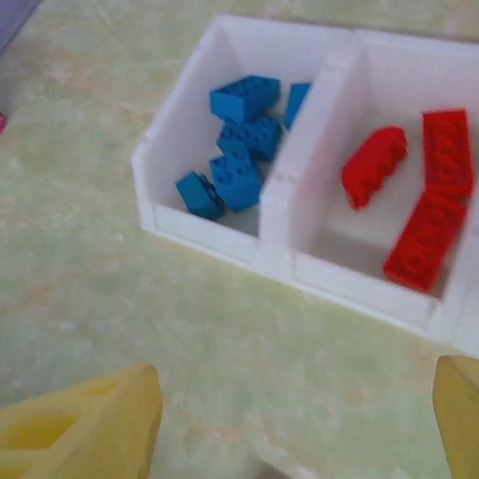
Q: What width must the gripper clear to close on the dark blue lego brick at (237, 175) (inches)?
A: roughly 1.4 in
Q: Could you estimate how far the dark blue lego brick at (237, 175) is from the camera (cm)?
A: Depth: 33.3 cm.
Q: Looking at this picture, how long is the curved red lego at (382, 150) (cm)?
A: That's around 6.4 cm.
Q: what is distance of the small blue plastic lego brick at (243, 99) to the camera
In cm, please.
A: Close to 34.4 cm.
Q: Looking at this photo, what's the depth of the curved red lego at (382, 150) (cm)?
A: That's 31.6 cm.
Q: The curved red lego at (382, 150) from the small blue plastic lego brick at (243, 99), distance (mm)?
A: 116 mm
